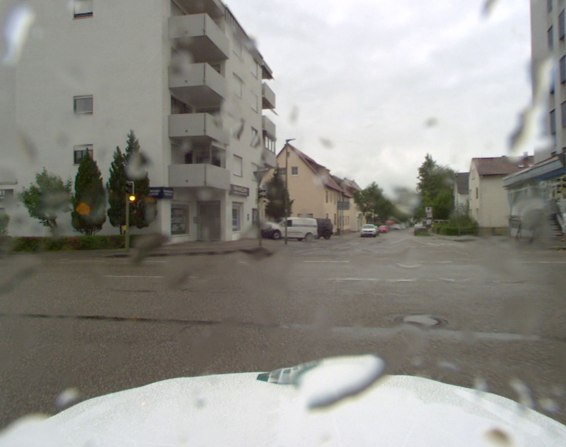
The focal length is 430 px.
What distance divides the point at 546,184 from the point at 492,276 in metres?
26.4

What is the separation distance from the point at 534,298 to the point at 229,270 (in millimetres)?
7437

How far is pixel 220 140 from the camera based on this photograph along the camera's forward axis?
82.3 ft

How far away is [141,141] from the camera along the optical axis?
75.9ft

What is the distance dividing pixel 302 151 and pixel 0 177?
126 feet

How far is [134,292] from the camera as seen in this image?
8.93m

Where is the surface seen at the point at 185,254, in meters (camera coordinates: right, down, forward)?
(-4.23, 1.31, 18.61)

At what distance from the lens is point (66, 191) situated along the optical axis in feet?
71.2

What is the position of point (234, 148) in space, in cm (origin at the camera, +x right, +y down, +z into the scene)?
(-325, -491, 2838)

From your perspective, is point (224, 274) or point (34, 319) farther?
point (224, 274)

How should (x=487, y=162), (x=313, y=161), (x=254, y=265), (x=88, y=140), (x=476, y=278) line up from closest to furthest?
1. (x=476, y=278)
2. (x=254, y=265)
3. (x=88, y=140)
4. (x=313, y=161)
5. (x=487, y=162)

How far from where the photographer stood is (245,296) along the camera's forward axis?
26.1 ft

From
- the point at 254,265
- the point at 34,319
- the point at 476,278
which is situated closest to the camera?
the point at 34,319

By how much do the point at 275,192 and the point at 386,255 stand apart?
2186 centimetres

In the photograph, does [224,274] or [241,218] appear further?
[241,218]

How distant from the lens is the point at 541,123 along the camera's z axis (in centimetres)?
3120

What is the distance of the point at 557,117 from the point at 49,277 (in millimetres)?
30198

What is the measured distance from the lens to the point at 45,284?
34.4 feet

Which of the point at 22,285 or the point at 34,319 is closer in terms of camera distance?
the point at 34,319

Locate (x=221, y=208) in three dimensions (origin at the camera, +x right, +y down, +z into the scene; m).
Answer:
(-3.86, -0.96, 26.92)

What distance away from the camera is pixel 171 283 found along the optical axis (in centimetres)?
991

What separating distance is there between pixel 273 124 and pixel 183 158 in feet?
47.4

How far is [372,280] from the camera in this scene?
371 inches
